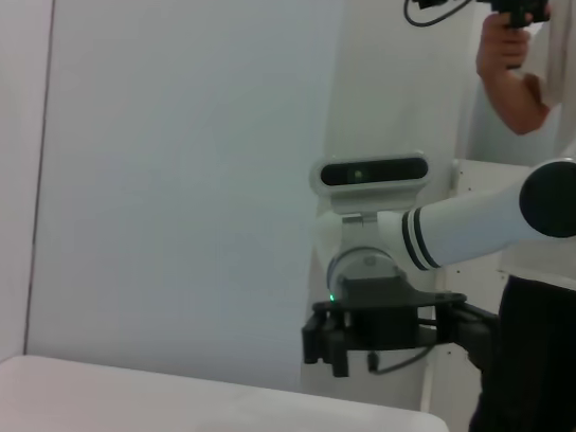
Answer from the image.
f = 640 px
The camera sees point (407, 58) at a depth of 74.0 inches.
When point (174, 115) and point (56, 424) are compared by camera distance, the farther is point (174, 115).
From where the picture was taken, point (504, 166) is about 69.7 inches away.
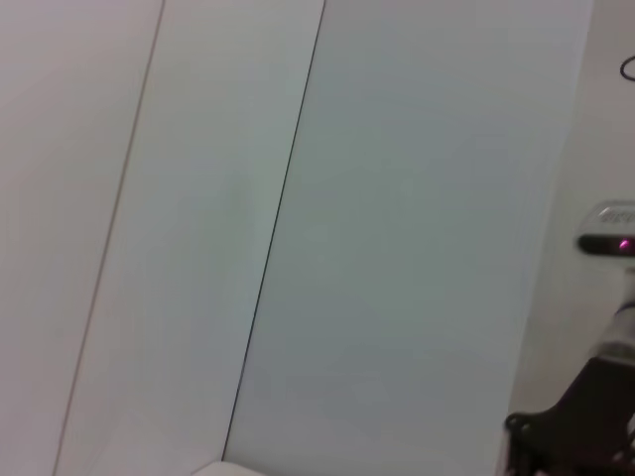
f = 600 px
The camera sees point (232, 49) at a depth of 26.5 inches.
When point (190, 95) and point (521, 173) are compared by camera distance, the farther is point (521, 173).
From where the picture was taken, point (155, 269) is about 24.0 inches away.
